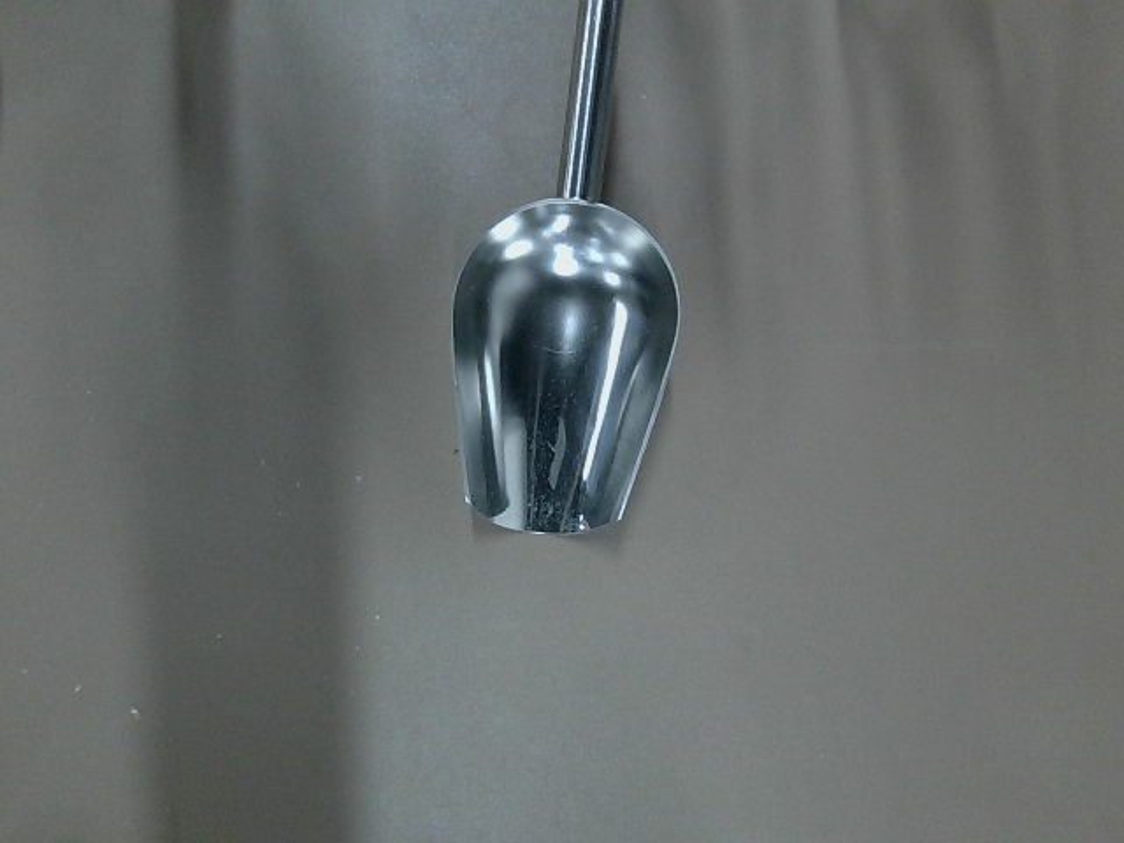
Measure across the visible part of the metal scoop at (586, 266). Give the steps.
Actual span ≈ 8.6 cm
Endpoints: (464, 266), (670, 266)
Span in pixels = 670 - 464 = 206 px
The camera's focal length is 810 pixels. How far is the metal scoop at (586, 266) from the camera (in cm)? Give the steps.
Distance = focal length · actual span / span in pixels = 810 · 8.6 / 206 = 33.8 cm
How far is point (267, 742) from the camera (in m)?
0.36
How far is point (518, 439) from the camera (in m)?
0.35
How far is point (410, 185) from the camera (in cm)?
37.8
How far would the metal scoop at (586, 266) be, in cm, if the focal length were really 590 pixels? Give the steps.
Distance = focal length · actual span / span in pixels = 590 · 8.6 / 206 = 24.6 cm
